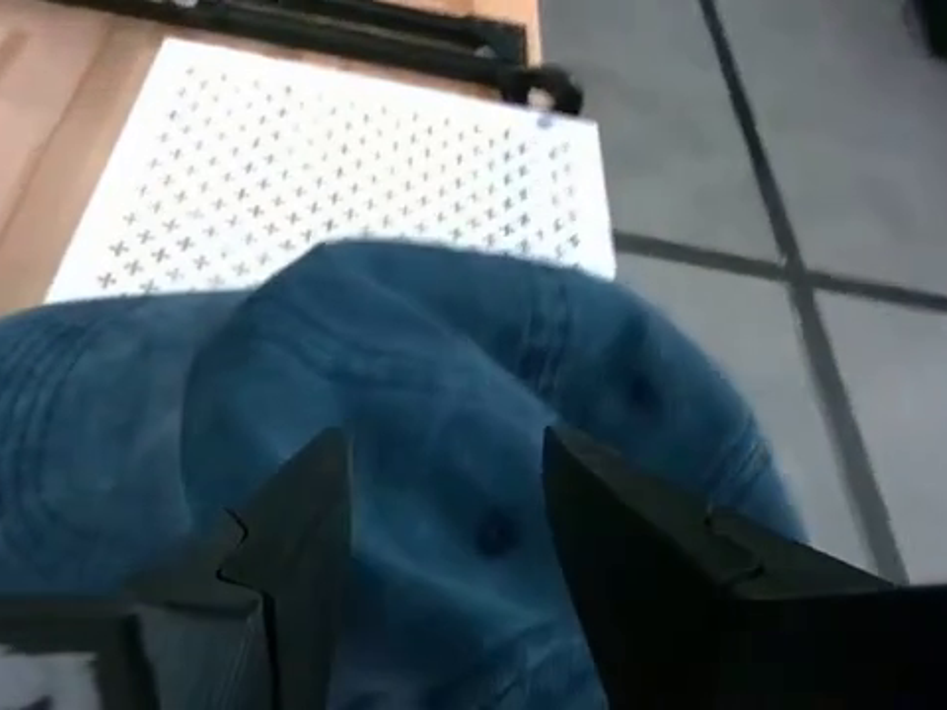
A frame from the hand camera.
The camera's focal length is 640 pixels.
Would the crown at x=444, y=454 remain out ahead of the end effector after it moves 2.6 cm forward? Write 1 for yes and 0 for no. 1
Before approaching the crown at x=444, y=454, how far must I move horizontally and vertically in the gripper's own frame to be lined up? right 0.1 cm, then down 3.0 cm
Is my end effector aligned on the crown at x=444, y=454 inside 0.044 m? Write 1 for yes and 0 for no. 1
